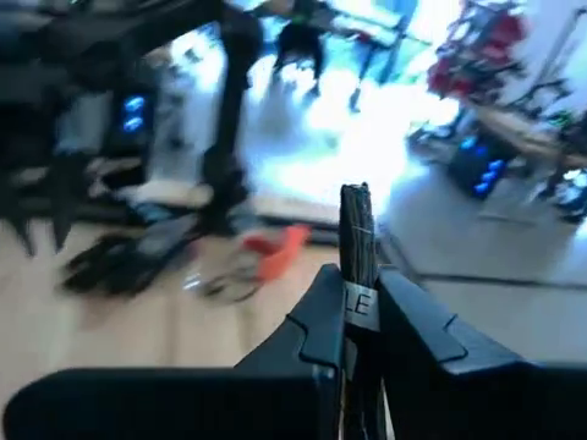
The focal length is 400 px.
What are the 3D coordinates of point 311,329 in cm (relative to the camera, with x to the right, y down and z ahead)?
(0.3, 1.9, 7.0)

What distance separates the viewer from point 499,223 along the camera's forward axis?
3.440 metres

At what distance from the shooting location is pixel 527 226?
3.518 metres

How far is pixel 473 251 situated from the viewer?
9.572 feet

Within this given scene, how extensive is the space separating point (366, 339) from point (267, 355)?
3.4 cm

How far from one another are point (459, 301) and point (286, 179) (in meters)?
1.499

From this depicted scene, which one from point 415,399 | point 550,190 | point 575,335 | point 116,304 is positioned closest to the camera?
point 415,399

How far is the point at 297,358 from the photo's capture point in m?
0.060

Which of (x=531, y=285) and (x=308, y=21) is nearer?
(x=531, y=285)

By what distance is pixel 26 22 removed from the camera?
35.9cm

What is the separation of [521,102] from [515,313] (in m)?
2.380

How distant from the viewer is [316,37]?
12.805 ft

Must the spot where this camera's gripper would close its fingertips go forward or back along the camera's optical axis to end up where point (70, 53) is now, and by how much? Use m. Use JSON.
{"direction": "forward", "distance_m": 0.267}

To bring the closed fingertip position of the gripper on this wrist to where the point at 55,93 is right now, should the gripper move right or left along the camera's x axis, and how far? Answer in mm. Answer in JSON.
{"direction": "left", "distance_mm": 216}

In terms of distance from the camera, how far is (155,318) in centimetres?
59.1

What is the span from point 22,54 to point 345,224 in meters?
0.349

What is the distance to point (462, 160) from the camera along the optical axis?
3.758 metres

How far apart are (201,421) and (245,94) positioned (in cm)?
66.9

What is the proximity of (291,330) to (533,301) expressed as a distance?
3.083 metres

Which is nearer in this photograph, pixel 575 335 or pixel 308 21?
pixel 575 335

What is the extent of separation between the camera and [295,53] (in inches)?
158.59

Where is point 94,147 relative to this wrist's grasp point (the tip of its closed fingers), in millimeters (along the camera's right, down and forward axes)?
(-197, -84, 265)

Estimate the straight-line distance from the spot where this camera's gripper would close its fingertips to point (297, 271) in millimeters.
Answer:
660

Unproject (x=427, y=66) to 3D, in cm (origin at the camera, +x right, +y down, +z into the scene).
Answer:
(135.8, -155.4, 391.1)

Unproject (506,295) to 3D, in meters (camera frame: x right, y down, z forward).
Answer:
(1.461, 0.515, 2.590)

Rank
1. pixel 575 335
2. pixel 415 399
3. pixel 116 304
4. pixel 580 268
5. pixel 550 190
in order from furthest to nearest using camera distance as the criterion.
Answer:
pixel 550 190 > pixel 580 268 > pixel 575 335 > pixel 116 304 > pixel 415 399
